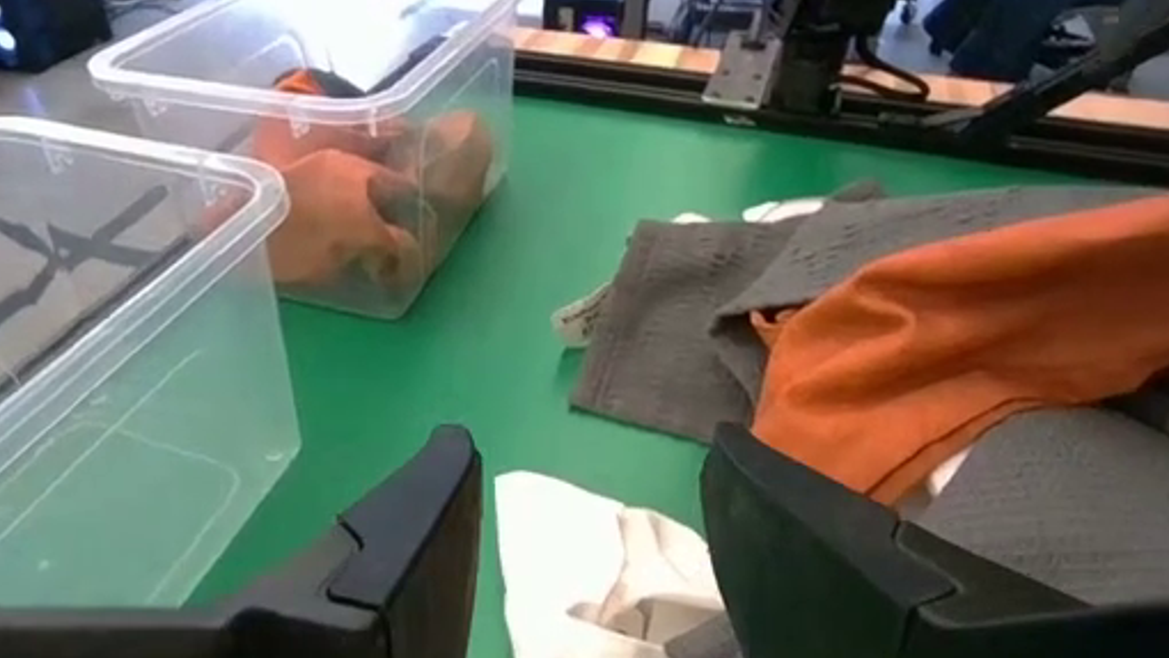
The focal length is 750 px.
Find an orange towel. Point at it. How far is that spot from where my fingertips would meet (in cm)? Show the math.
Where the fingertips would meet: at (589, 464), depth ≈ 11.0 cm
Orange towel: at (1030, 315), depth ≈ 23.2 cm
Forward = object depth - fingertip depth = 23.2 - 11.0 = 12.2 cm
Right of the fingertips ≈ 15.1 cm
Down from the fingertips ≈ -2.5 cm
Distance = √(forward² + right² + down²) = √(12.2² + 15.1² + (-2.5)²) = 19.6 cm
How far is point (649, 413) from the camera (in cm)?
40.1
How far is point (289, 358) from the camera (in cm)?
45.1
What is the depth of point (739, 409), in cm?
38.4
